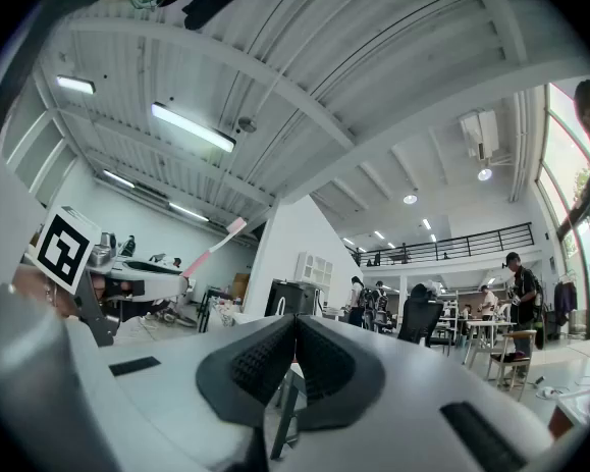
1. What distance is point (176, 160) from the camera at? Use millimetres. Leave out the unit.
2194
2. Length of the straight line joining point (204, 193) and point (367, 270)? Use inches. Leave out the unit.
281.5
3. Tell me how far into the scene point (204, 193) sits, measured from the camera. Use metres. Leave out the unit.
3.415
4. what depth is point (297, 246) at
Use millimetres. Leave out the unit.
3646
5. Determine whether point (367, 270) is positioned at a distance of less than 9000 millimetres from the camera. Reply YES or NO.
YES
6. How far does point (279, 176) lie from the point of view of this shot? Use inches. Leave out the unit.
96.6
